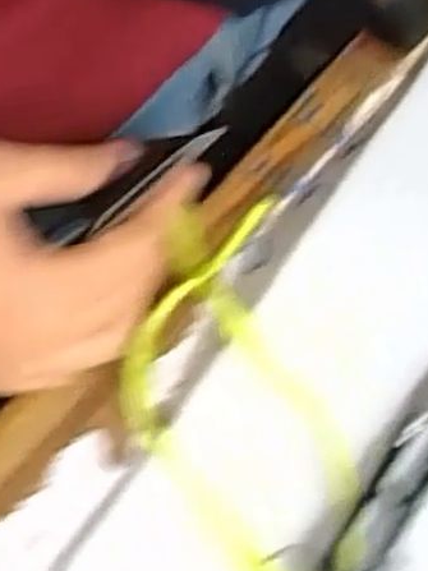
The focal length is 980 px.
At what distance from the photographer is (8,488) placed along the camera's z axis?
1.142 feet

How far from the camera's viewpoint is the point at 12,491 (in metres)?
0.35

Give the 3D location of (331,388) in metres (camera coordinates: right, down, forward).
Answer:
(0.042, 0.037, 0.360)

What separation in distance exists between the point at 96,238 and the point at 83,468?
0.304 feet

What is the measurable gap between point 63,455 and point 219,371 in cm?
6.2

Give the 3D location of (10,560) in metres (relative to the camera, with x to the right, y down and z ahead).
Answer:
(-0.069, 0.092, 0.338)

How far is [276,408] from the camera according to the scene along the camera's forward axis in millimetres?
353

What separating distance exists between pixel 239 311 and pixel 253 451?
4.9cm

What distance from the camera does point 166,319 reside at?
0.36 meters

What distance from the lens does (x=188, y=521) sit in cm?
34.2

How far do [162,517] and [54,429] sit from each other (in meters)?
0.05

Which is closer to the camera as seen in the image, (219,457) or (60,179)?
(60,179)

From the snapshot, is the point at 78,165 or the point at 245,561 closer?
the point at 78,165

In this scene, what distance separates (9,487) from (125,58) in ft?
0.52

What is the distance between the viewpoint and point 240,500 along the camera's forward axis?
0.35 meters

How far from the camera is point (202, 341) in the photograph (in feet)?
1.20

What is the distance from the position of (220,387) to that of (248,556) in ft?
0.19

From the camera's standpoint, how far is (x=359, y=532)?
0.35m

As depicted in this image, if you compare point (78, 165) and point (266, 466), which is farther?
point (266, 466)

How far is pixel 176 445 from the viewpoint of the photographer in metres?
0.35

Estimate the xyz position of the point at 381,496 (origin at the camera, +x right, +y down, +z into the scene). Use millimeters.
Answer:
(58, 72, 350)
